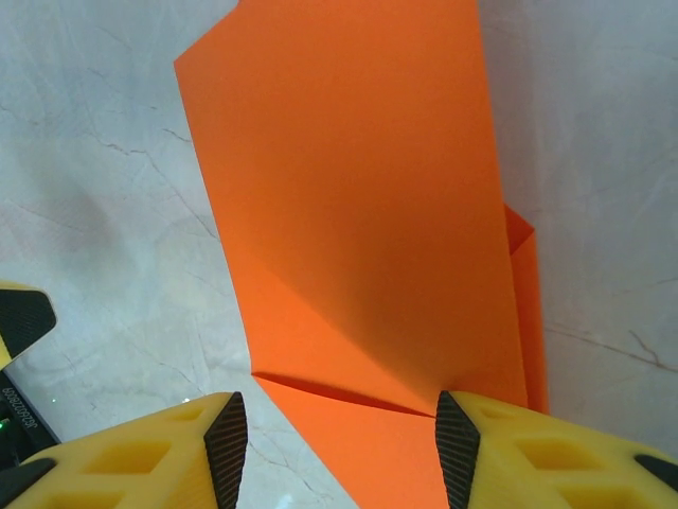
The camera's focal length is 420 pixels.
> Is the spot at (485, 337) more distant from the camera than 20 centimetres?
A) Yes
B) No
B)
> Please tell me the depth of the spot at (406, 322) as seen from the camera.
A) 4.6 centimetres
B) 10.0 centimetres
B)
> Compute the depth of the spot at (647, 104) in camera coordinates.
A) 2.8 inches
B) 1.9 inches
A)
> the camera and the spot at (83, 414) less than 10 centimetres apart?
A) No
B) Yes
A)
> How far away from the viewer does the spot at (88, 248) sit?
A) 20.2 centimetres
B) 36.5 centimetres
A)
